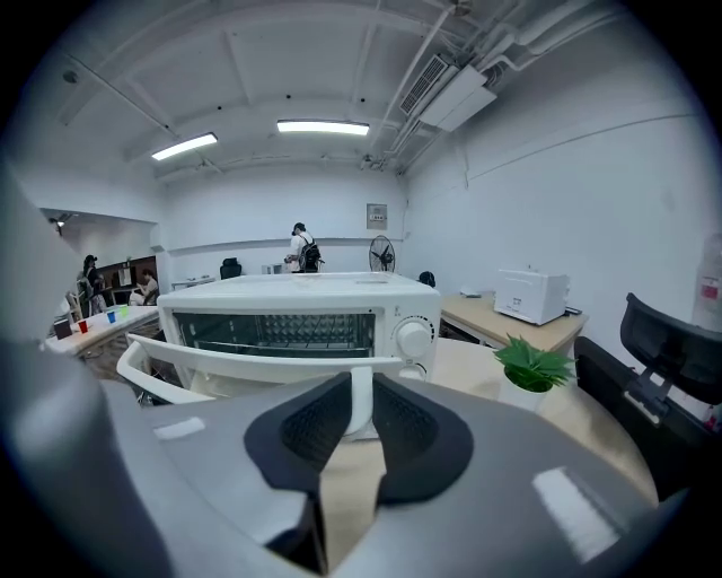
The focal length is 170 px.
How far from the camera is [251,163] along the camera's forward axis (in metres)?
2.75

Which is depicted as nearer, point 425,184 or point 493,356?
point 493,356

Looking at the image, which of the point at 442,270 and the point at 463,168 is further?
the point at 442,270

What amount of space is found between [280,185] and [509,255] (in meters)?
4.17

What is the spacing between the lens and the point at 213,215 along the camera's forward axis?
290.9cm

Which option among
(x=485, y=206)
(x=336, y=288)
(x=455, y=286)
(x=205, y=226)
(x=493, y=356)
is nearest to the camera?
(x=336, y=288)

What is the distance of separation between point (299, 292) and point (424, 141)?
12.662 feet

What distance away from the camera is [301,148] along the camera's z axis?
8.919 ft

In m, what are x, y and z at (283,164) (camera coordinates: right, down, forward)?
(-1.643, -2.665, 3.019)

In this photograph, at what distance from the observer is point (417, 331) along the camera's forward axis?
0.620 ft

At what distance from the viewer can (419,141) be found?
8.369 ft

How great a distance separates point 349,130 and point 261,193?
2.31 m

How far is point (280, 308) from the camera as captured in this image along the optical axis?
192 millimetres

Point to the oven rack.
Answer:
(275,329)

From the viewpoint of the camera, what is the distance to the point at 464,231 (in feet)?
7.09

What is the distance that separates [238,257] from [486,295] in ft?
14.52

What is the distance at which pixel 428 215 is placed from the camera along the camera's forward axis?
2988 mm

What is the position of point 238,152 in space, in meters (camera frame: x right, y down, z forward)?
(-2.420, -2.686, 2.415)
